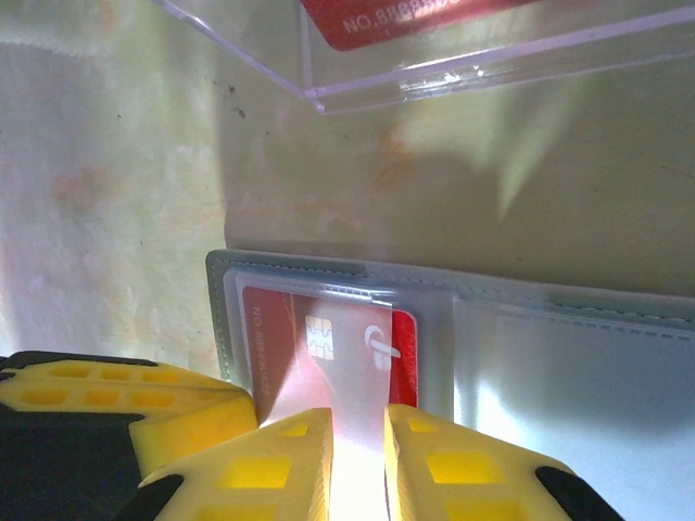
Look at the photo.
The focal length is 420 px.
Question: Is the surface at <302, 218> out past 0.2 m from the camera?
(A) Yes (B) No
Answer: B

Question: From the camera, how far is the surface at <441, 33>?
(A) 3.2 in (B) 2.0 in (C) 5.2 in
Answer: A

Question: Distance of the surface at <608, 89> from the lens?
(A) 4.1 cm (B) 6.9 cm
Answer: B

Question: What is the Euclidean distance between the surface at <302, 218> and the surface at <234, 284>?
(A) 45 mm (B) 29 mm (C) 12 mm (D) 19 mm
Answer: B

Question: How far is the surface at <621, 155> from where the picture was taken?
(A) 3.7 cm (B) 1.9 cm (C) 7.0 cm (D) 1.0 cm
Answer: C

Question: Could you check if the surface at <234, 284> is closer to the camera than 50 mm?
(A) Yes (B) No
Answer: B

